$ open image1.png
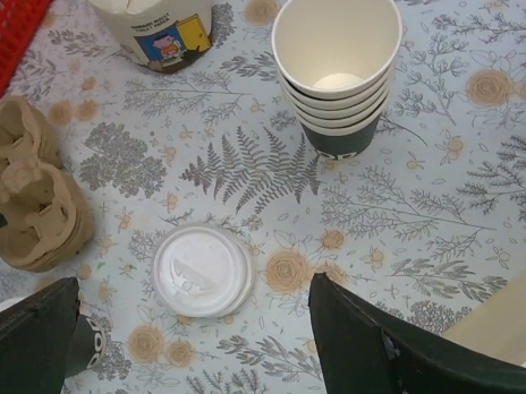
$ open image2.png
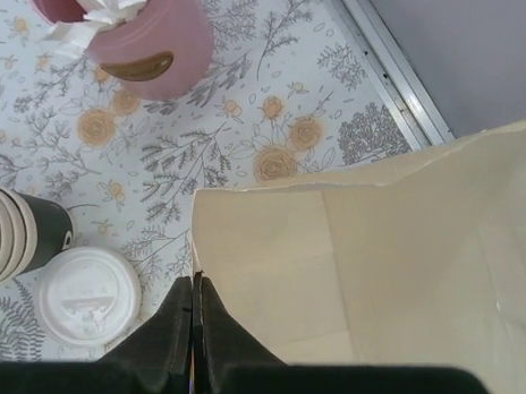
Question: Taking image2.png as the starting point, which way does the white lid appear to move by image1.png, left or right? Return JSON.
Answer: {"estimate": "right"}

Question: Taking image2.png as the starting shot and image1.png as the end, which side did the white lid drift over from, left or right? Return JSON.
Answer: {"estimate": "left"}

